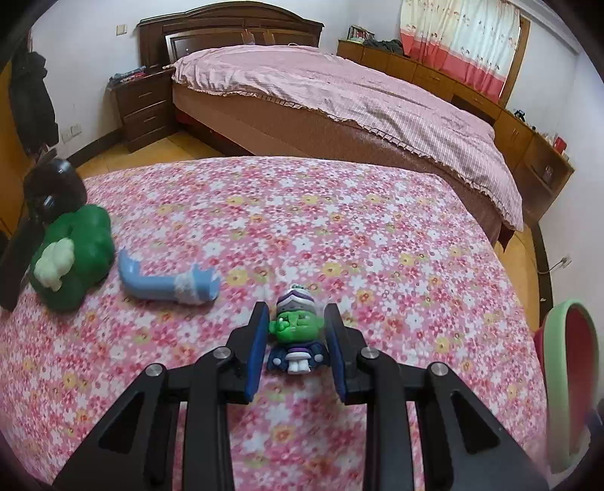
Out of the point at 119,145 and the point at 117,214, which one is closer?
the point at 117,214

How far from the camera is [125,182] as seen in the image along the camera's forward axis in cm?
18.2

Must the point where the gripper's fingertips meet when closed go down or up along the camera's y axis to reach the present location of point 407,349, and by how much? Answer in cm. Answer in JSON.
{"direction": "down", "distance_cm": 2.4}

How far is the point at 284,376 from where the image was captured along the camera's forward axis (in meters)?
0.104

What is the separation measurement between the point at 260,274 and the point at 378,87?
128.8cm

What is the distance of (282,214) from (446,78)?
303.6cm

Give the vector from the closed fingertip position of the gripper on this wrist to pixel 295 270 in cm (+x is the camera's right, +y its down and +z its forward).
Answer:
(-0.2, -2.2, 1.4)

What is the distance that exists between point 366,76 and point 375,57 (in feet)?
5.352

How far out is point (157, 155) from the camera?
1179 mm

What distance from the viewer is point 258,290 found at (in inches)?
5.21

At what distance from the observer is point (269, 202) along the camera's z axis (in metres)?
0.181

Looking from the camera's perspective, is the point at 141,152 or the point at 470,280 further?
the point at 141,152

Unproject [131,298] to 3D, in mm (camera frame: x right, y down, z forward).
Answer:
(-105, 30, 115)

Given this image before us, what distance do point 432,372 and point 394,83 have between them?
181.8cm

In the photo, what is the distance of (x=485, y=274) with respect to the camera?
16.0 centimetres

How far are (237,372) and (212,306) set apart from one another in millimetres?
58

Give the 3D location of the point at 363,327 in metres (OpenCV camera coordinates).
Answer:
(0.037, 0.045, 0.124)

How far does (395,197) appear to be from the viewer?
210 mm

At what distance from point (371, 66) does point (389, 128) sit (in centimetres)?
266.0

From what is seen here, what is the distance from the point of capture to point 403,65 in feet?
6.394

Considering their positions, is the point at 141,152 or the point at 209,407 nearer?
the point at 209,407

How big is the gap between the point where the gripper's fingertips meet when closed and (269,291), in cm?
2.0

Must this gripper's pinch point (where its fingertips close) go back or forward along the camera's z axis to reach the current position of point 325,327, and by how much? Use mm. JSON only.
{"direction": "back", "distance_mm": 27}

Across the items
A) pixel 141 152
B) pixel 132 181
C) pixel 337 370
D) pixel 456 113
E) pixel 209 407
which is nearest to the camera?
pixel 209 407

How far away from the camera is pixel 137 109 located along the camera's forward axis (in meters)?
1.022

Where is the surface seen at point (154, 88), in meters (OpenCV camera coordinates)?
(-0.941, -1.047, 1.010)

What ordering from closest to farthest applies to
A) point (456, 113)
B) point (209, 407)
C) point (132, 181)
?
point (209, 407) → point (132, 181) → point (456, 113)
